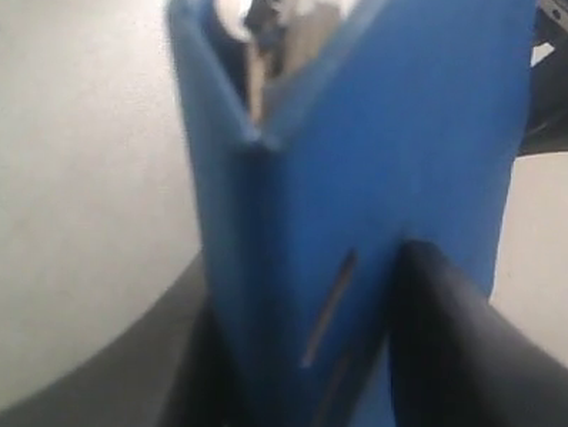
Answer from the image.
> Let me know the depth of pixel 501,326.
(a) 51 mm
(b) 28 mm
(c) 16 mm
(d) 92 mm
(d)
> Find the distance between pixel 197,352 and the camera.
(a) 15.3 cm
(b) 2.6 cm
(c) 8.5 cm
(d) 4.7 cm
(c)
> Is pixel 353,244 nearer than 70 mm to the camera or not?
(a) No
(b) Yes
(a)
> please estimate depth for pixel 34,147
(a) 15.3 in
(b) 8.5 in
(b)
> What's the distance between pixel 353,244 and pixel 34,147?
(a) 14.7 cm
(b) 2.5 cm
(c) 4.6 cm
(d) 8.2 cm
(a)
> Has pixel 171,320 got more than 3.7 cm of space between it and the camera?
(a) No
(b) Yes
(b)
